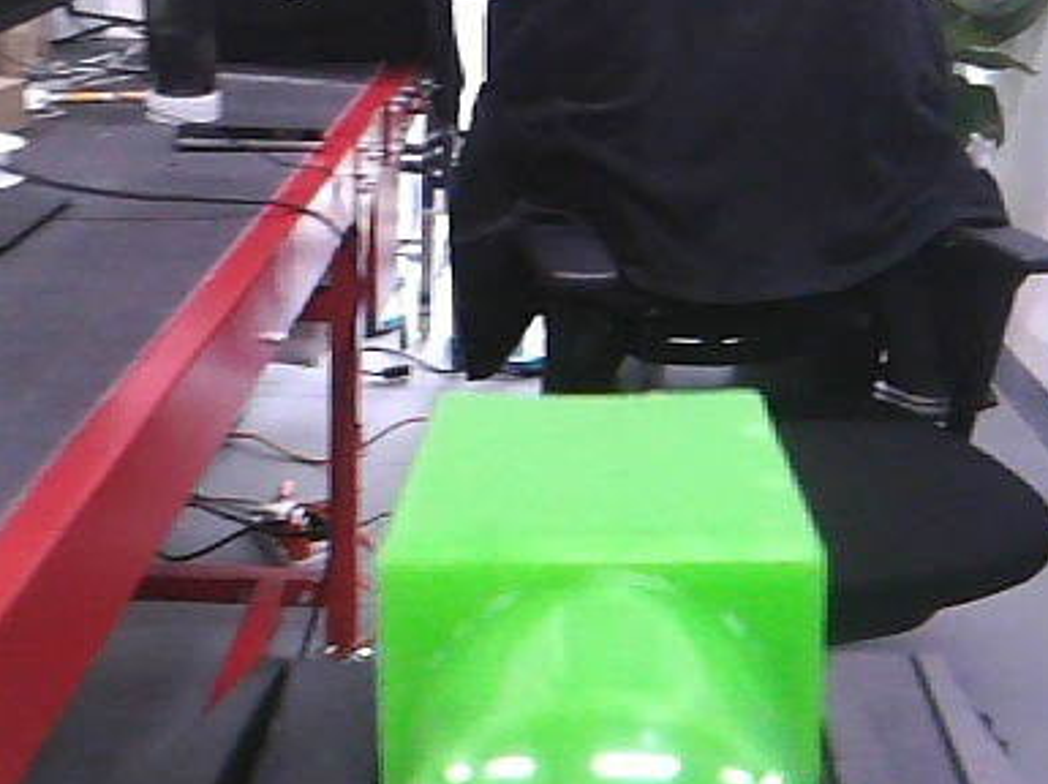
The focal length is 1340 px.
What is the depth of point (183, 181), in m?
1.344
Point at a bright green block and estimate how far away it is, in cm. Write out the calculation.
Position in the image: (602, 559)
Opposite edges: (379, 733), (820, 733)
Apparent size = 820 - 379 = 441 px
Real size ~ 2.9 cm
Distance from the camera = focal length * real size / apparent size = 1340 * 2.9 / 441 = 8.8 cm
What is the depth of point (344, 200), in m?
1.505
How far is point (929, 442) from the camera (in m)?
1.633
